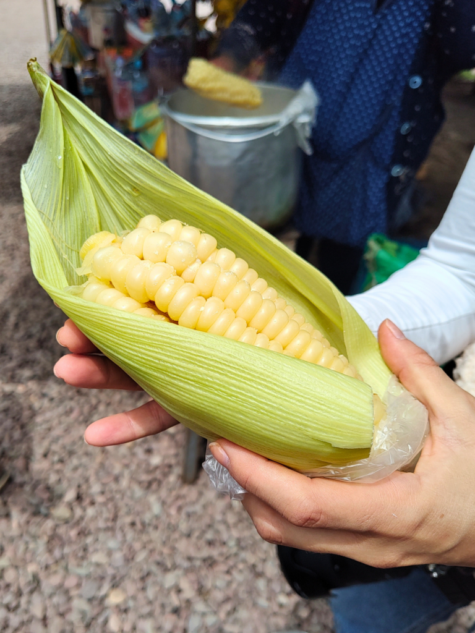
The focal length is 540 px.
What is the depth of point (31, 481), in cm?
87.3
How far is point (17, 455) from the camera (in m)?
0.863
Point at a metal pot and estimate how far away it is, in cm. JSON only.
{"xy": [237, 151], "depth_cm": 125.1}
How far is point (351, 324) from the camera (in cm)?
59.4
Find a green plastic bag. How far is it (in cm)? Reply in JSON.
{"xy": [385, 258], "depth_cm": 109.4}
